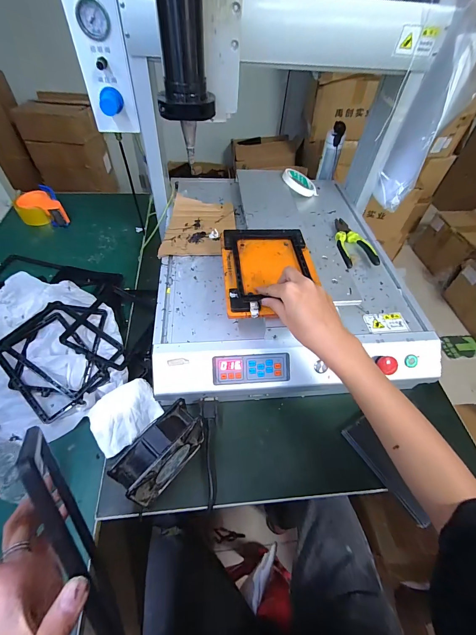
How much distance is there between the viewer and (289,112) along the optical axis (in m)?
1.888

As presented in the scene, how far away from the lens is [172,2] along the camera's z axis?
1.062ft

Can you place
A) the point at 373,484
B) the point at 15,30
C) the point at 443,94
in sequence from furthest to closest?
the point at 15,30 → the point at 443,94 → the point at 373,484

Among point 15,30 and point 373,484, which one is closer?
point 373,484

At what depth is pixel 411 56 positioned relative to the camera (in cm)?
48.1

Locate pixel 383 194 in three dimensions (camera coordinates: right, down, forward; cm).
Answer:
(32.9, -27.8, 64.5)

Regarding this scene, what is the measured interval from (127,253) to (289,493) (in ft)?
2.124

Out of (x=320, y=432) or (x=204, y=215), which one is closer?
(x=320, y=432)

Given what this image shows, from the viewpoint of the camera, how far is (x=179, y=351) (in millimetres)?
426

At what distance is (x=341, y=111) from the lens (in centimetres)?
152.1

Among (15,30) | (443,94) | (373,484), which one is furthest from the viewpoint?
(15,30)

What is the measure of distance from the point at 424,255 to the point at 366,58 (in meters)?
1.859

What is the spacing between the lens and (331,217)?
0.675 meters

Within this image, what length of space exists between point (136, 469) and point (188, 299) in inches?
10.29

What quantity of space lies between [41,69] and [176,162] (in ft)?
2.887

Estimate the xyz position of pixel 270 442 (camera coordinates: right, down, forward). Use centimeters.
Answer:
(5.2, 20.2, 46.0)

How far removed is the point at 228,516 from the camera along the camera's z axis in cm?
105.0

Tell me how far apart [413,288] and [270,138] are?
1.392m

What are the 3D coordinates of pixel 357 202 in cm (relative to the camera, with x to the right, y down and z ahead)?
(29.5, -28.4, 70.3)

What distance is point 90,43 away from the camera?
1.438 feet

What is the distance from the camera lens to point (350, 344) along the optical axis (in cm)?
32.2

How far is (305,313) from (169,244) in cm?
34.5

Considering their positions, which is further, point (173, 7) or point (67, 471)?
point (67, 471)
